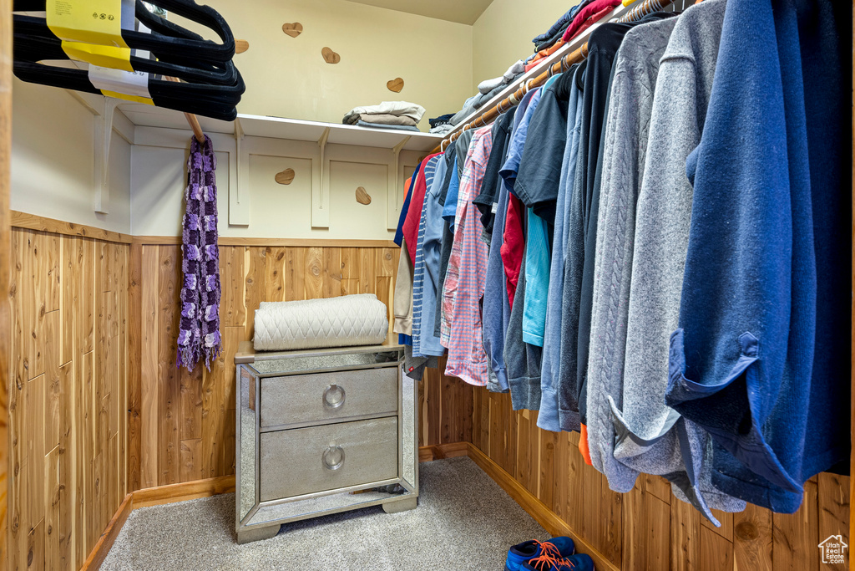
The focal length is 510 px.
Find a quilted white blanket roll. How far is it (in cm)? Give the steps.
Position in the image: (321, 323)
Opposite edges: (256, 329), (387, 318)
Apparent size = √((387 - 256)² + (329 - 318)²) = 131 px
Physical size ≈ 45.9 cm
Depth = focal length × physical size / apparent size = 510 × 45.9 / 131 = 178.7 cm
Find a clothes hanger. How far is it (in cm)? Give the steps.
Position in the image: (156, 90)
Opposite edges: (12, 69), (237, 104)
Apparent size = √((237 - 12)² + (104 - 69)²) = 228 px
Physical size ≈ 38.2 cm
Depth = focal length × physical size / apparent size = 510 × 38.2 / 228 = 85.4 cm
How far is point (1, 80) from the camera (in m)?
0.560
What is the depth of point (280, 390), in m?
1.704
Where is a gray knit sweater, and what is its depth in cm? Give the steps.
Position in the image: (618, 234)
Opposite edges: (611, 484), (642, 25)
Apparent size = √((642 - 611)² + (484 - 25)²) = 460 px
Physical size ≈ 76.0 cm
Depth = focal length × physical size / apparent size = 510 × 76.0 / 460 = 84.3 cm
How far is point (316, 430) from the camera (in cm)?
174.8
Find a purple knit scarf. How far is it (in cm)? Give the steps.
Position in the image: (199, 262)
Opposite edges: (190, 369), (206, 135)
Apparent size = √((206 - 190)² + (369 - 135)²) = 235 px
Physical size ≈ 84.1 cm
Depth = focal length × physical size / apparent size = 510 × 84.1 / 235 = 182.5 cm
